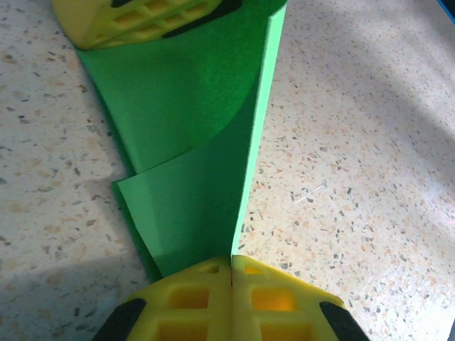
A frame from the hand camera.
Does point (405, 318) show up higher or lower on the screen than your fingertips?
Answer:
Lower
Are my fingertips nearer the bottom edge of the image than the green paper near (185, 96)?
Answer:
Yes
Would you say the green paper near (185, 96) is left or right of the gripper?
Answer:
Left
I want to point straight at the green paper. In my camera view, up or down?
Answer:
Up
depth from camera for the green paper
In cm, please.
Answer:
11.8 cm
